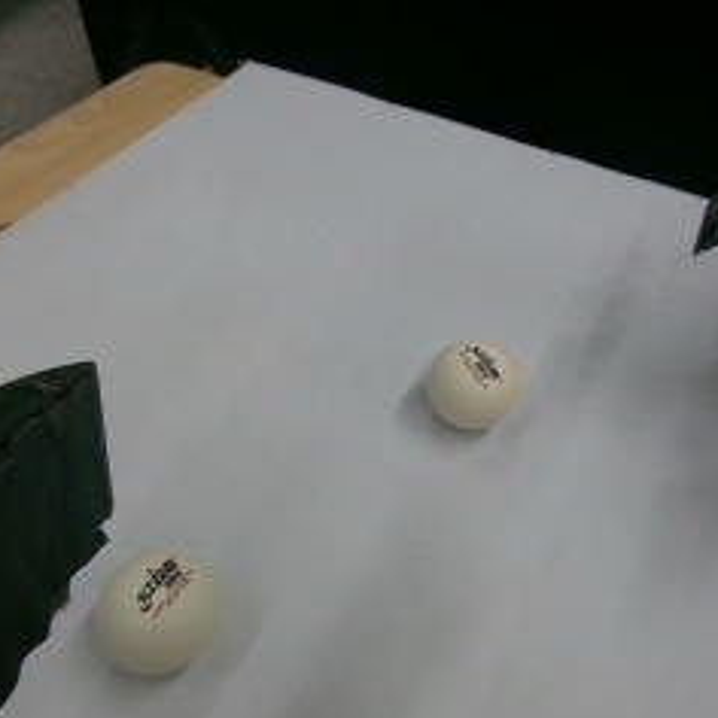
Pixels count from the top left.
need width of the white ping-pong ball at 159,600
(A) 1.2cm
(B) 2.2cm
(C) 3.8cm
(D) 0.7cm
(C) 3.8cm
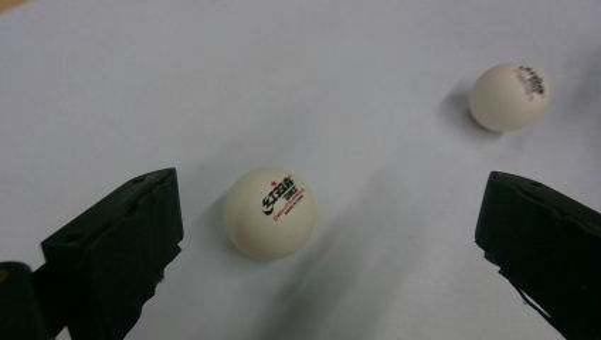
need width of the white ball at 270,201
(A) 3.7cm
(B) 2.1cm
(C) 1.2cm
(A) 3.7cm
